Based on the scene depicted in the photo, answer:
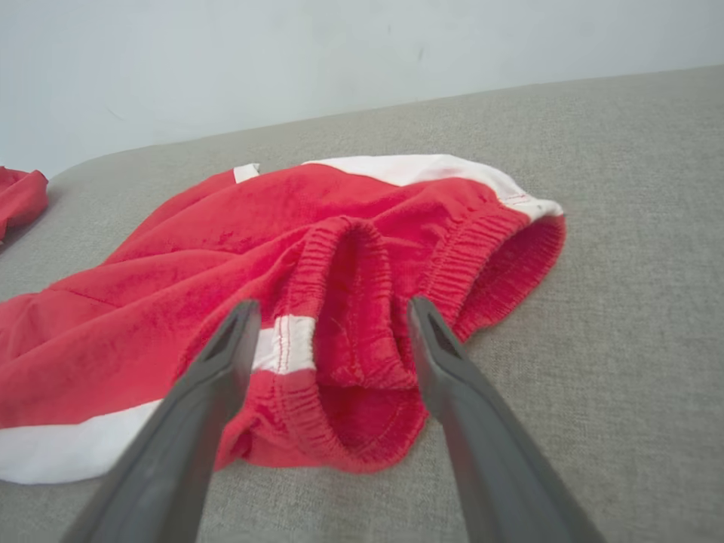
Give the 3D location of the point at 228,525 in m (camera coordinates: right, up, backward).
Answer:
(-0.051, -0.097, -0.131)

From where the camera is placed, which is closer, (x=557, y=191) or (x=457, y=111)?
(x=557, y=191)

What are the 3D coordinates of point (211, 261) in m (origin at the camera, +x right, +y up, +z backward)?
(-0.076, 0.005, -0.184)

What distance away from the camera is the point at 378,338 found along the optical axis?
13.4cm

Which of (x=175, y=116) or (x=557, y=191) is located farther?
(x=175, y=116)

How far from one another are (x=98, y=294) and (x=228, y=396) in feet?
0.494

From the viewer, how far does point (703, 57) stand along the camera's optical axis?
40.7 cm

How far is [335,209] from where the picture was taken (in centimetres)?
20.2

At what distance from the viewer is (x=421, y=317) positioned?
0.100 metres

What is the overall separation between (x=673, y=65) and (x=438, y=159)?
408mm

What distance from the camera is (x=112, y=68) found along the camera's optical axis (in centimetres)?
63.3

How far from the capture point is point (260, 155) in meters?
0.347

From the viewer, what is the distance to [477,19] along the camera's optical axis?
44.9cm

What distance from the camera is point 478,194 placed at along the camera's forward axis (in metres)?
0.167

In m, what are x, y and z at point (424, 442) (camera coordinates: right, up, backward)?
(0.023, -0.063, -0.134)

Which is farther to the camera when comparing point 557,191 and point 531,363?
point 557,191

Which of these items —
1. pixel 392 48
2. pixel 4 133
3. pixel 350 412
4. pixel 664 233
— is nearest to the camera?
pixel 350 412

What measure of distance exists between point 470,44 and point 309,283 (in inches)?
18.10

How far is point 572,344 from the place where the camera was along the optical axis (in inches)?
5.70

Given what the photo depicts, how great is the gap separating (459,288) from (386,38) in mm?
463

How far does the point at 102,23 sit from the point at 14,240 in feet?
1.395

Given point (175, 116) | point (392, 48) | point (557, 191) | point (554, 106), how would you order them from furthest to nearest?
point (175, 116)
point (392, 48)
point (554, 106)
point (557, 191)

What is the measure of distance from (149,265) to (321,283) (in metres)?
0.111
